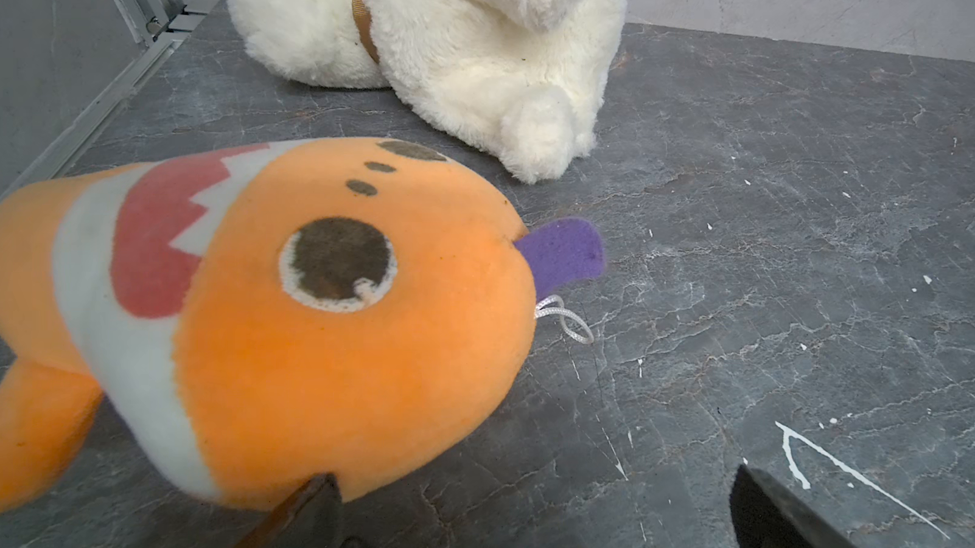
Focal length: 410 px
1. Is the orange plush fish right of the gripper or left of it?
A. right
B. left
B. left
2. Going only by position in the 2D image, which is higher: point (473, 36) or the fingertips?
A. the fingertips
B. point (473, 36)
B. point (473, 36)
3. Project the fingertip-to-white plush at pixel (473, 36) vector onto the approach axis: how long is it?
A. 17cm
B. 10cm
A. 17cm
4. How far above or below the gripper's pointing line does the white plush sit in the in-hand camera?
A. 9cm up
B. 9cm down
A. 9cm up
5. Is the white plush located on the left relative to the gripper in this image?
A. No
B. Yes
B. Yes
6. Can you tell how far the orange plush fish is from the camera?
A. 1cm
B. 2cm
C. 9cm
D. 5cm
C. 9cm
